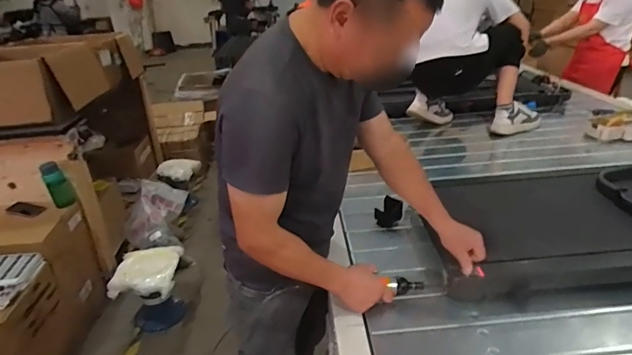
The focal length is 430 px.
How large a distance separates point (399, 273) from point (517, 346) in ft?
0.97

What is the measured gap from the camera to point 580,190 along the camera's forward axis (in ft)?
4.00

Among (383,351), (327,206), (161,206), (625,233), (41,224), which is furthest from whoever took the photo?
(161,206)

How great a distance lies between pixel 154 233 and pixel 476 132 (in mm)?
1880

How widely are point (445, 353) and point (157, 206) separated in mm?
2171

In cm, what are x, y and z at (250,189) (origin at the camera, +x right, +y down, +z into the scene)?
(-12.3, 2.2, 80.8)

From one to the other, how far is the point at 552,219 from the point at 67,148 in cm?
197.9

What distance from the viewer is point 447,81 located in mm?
2161

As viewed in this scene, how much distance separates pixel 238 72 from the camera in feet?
2.47

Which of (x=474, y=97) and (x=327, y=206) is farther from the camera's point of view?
(x=474, y=97)

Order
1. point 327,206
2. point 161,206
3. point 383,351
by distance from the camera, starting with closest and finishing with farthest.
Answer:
point 383,351, point 327,206, point 161,206

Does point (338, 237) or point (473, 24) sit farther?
point (473, 24)

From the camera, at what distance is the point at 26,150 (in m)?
1.96

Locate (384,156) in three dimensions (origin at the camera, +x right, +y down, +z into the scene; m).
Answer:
(0.166, -0.050, 1.059)

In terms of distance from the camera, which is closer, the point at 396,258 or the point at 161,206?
the point at 396,258

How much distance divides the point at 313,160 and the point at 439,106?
154.4 centimetres

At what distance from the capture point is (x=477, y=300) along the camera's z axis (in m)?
0.97

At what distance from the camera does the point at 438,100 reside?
7.238ft

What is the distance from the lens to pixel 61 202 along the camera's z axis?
2.02 m

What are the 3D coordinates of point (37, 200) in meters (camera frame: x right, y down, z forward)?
(-1.300, 0.107, 2.011)

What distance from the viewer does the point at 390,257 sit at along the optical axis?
3.812ft

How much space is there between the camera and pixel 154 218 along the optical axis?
8.115 feet

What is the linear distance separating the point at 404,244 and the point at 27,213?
1.79m
